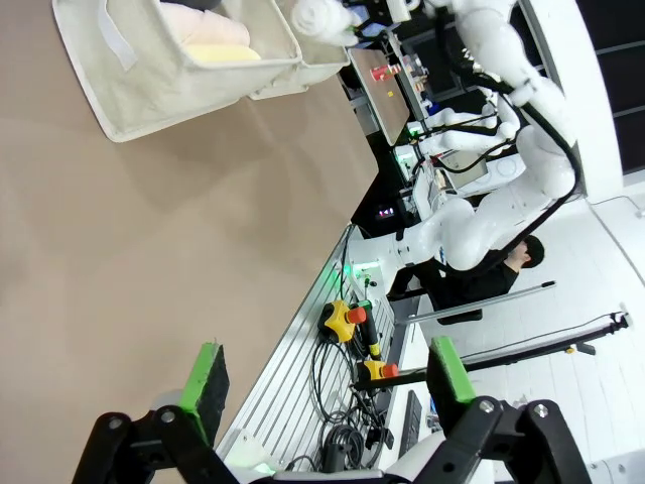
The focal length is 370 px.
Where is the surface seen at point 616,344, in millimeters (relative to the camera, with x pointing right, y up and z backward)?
(2457, -805, -2261)

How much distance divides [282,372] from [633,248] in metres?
3.92

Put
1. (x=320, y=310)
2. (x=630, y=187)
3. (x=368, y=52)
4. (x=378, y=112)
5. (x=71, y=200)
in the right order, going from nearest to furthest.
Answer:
(x=71, y=200), (x=320, y=310), (x=378, y=112), (x=368, y=52), (x=630, y=187)

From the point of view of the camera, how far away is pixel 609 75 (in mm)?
2916

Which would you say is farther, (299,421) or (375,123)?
(375,123)

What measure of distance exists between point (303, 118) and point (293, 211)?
255 millimetres

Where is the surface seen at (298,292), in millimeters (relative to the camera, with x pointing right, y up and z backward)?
(-36, -71, -568)

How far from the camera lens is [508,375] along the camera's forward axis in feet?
8.85

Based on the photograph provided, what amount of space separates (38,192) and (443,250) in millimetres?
925

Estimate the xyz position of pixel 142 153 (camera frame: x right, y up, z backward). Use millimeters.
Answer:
(-200, 105, -366)

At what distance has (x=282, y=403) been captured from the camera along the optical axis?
665 millimetres

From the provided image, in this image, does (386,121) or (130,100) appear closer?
(130,100)

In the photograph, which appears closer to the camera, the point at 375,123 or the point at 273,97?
the point at 273,97

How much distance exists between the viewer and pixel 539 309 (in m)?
3.00

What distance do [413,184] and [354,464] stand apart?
168.9 centimetres

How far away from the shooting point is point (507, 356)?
2.184 ft

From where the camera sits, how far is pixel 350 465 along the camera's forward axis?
756mm

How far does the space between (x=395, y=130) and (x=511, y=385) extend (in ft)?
7.28

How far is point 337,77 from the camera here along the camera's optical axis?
1.05 meters

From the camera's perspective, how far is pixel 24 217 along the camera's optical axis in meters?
0.23

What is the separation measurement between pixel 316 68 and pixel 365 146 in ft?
1.68

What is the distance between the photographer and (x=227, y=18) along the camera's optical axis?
456mm

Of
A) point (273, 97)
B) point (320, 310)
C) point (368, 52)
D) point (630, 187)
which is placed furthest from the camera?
point (630, 187)
